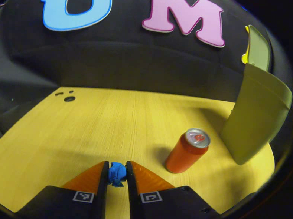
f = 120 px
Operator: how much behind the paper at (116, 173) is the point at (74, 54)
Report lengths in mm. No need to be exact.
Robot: approx. 245 mm
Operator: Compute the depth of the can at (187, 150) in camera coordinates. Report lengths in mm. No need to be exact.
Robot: approx. 189 mm
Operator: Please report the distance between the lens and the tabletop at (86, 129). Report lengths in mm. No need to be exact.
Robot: approx. 303 mm
